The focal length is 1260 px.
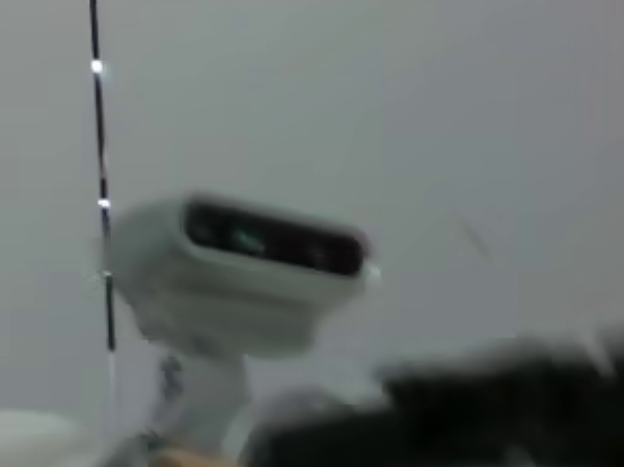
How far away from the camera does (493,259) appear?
82.9 centimetres

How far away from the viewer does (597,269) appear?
841mm

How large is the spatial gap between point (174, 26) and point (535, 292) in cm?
29.3

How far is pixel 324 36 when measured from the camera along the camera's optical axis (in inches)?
33.04

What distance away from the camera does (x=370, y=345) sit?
805mm

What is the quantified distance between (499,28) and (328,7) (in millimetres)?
118

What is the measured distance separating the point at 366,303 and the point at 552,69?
0.686ft

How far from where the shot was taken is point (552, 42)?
86.9 centimetres

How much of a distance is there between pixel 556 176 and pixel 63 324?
1.107 feet

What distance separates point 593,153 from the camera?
85.7 cm

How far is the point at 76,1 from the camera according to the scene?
0.81 meters

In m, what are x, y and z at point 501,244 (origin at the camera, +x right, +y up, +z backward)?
(0.124, -0.008, -0.832)

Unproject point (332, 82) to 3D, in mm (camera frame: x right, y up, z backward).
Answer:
(14, 100, -834)

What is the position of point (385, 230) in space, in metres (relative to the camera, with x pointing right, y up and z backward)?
(0.047, 0.002, -0.820)

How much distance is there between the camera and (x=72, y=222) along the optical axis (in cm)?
78.5

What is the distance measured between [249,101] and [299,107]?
3.3 centimetres

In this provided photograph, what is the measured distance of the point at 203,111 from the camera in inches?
32.05

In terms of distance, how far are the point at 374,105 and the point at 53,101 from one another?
209mm
